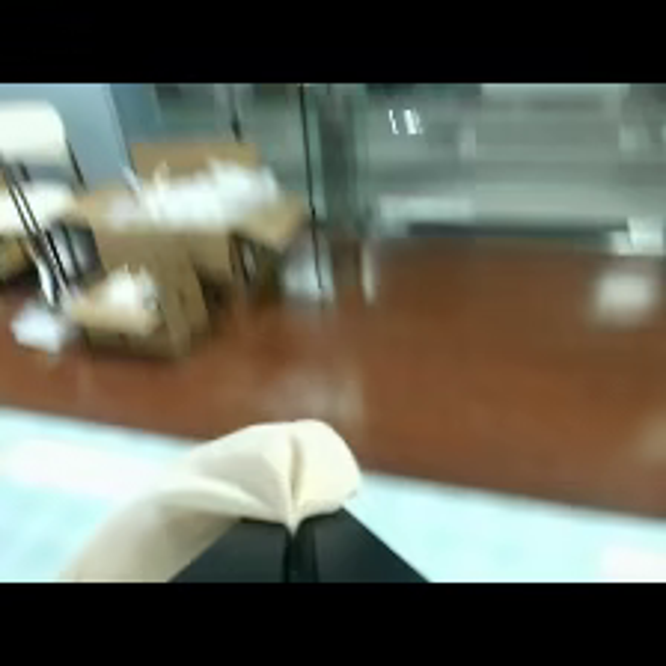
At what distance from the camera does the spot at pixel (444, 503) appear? 872 mm
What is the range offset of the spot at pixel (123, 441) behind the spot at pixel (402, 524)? 153 mm
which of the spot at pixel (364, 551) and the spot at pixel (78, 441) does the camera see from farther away the spot at pixel (78, 441)
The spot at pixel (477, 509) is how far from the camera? 860 mm
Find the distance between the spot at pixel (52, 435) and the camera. 1029 mm
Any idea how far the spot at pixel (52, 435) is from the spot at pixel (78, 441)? 48 mm
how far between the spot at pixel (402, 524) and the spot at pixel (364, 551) 733 mm
